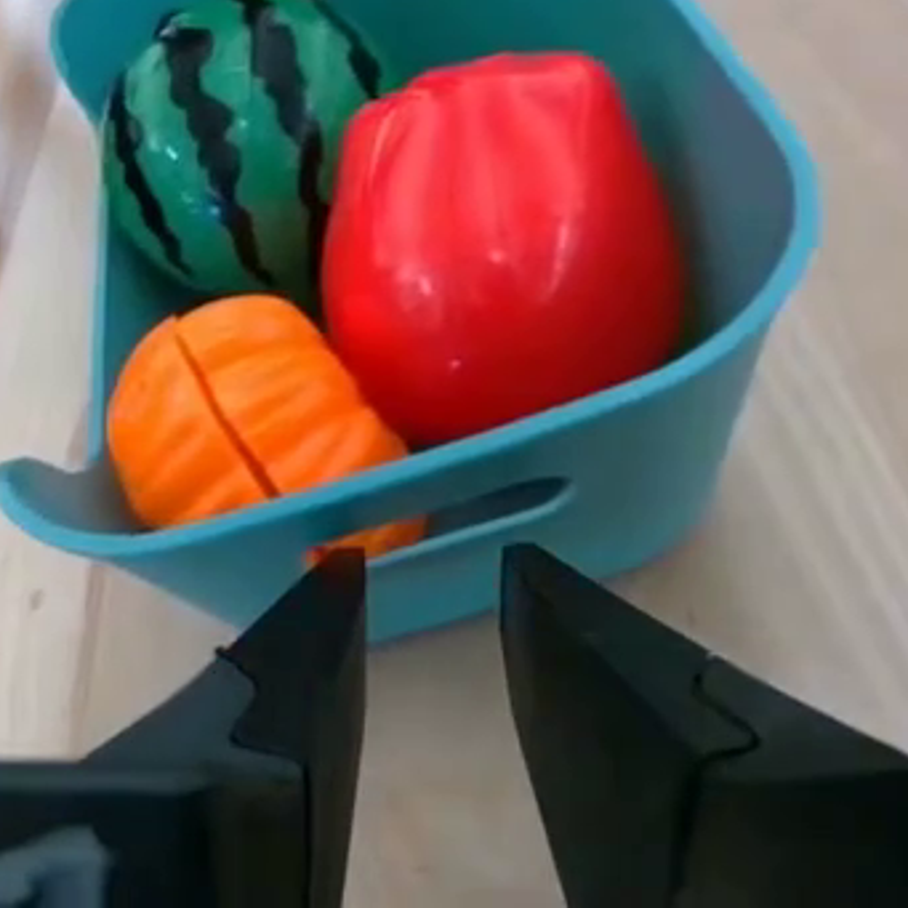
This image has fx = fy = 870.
Input: Between the orange ball at (238, 416) and the striped green melon at (238, 97), which sits closer to the robot's fingertips?
a) the orange ball
b) the striped green melon
Output: a
Input: Pick the one farther from the gripper's fingertips: the red tomato at (499, 230) or the handle lip at (422, 515)?
a) the red tomato
b) the handle lip
Output: a
